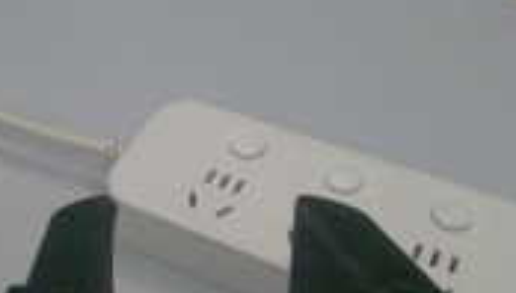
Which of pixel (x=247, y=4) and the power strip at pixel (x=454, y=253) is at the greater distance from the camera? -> Pixel (x=247, y=4)
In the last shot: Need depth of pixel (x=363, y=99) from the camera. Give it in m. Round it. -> 0.35 m
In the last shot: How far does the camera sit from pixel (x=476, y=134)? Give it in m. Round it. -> 0.34 m
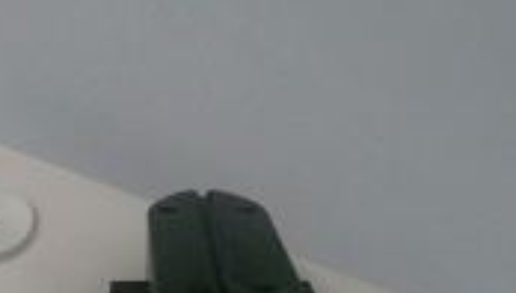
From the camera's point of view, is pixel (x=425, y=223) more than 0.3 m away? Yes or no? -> No
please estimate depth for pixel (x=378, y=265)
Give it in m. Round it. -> 0.16 m
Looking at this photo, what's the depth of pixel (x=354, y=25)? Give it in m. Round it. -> 0.20 m
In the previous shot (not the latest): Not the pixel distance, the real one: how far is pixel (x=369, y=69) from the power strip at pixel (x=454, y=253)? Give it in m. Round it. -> 0.15 m
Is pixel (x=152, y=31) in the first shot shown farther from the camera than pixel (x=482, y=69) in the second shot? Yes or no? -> Yes
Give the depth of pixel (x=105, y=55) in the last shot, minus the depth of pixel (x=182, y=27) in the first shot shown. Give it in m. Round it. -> -0.21 m
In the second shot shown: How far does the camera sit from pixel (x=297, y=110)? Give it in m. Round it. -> 0.18 m
